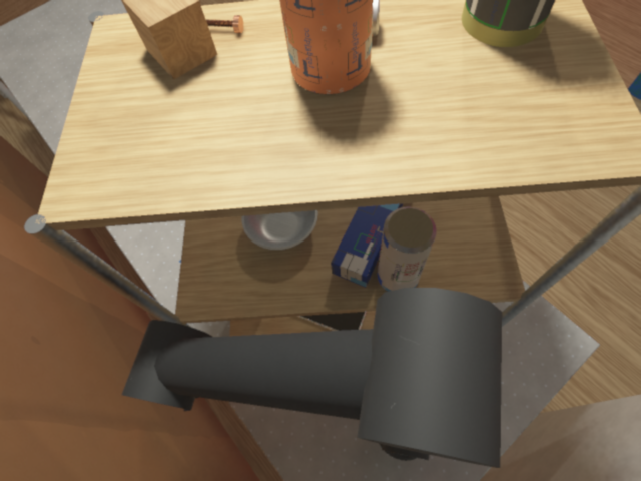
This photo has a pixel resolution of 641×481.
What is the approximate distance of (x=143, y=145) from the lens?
0.328m

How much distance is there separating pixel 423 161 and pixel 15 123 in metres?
2.406

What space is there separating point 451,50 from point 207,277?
1.295ft

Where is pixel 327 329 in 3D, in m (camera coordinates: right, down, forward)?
(0.012, 0.166, 0.783)

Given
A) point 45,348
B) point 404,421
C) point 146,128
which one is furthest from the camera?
point 45,348

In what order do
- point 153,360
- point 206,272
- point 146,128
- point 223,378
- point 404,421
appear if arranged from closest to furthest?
point 404,421 → point 223,378 → point 146,128 → point 153,360 → point 206,272

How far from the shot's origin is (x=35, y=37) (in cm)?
124.7

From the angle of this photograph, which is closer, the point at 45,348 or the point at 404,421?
the point at 404,421

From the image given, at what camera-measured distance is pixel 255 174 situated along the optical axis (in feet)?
1.010

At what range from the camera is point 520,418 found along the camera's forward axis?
2.310ft

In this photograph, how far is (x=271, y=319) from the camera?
2.620ft

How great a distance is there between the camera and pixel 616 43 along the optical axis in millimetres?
2004

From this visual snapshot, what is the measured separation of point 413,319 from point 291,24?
0.215m

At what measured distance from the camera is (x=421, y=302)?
0.209m

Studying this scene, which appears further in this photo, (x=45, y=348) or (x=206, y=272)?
(x=45, y=348)

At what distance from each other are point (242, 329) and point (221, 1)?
222.2 cm

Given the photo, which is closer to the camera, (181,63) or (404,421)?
(404,421)

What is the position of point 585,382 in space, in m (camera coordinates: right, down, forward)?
(0.858, 0.459, 1.352)

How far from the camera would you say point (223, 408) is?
4.576ft

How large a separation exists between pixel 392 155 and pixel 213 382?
22.0cm

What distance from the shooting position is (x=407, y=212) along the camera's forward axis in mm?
430

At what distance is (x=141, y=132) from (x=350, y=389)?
0.834 feet

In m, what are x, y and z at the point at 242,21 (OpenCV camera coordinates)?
(-0.070, -0.197, 0.376)
